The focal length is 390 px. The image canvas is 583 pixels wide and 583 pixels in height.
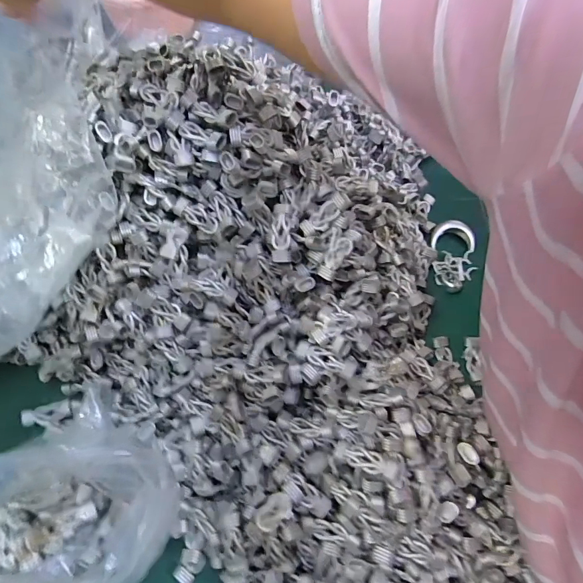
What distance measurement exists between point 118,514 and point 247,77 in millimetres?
371

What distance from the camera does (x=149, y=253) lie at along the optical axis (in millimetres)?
330

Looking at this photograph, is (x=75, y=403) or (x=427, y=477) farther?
(x=75, y=403)

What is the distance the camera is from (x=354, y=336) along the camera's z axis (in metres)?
0.302

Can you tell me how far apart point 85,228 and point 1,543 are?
248mm

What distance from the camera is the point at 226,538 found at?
280 millimetres

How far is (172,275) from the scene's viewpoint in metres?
0.321

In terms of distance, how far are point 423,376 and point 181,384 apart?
0.699 ft

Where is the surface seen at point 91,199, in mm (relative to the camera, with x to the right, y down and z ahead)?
(-162, -75, 312)

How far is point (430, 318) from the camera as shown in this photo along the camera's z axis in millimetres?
391

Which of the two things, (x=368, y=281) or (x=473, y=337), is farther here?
(x=473, y=337)

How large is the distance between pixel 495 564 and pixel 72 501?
32.5 cm

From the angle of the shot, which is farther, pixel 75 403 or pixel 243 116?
pixel 75 403

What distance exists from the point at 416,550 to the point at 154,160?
1.141 feet

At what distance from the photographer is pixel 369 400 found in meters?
0.305

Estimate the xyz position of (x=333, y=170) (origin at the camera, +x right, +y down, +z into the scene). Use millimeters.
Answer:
(38, -108, 346)

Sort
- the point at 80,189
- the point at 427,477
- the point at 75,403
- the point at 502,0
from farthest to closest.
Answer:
the point at 75,403
the point at 80,189
the point at 427,477
the point at 502,0

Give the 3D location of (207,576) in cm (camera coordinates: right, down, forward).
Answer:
(-6.8, 23.0, 31.1)

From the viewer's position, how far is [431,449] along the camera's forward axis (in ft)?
1.032

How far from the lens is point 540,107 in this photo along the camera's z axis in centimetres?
14.8

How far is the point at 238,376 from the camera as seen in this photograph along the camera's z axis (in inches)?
12.14

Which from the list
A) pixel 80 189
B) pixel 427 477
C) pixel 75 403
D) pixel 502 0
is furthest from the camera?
pixel 75 403

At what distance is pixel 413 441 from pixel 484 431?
86 mm
